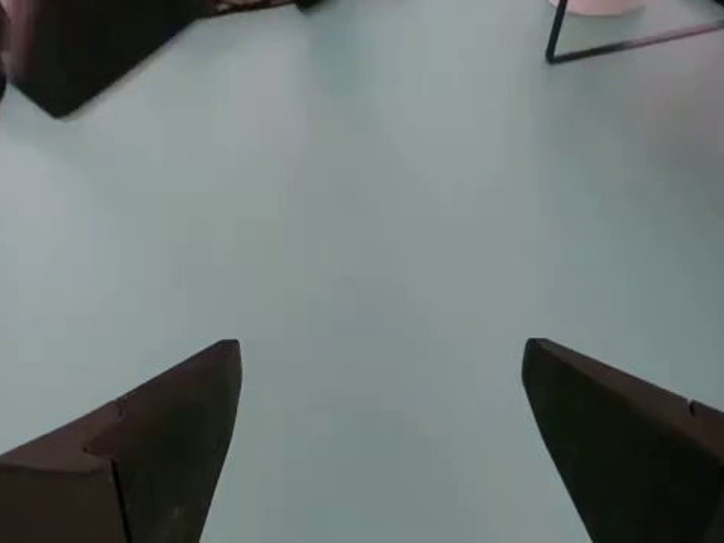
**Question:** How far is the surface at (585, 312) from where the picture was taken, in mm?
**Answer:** Somewhere near 275 mm.

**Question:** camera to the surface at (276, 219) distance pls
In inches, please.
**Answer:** 13.0 in or so.

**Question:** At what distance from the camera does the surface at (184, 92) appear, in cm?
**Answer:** 44.1 cm from the camera.

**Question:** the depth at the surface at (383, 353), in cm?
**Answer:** Estimated at 26.3 cm.

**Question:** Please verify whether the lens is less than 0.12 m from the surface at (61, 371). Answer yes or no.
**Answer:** no

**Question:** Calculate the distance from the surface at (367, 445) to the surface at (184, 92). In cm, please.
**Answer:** About 36.4 cm, straight-line.

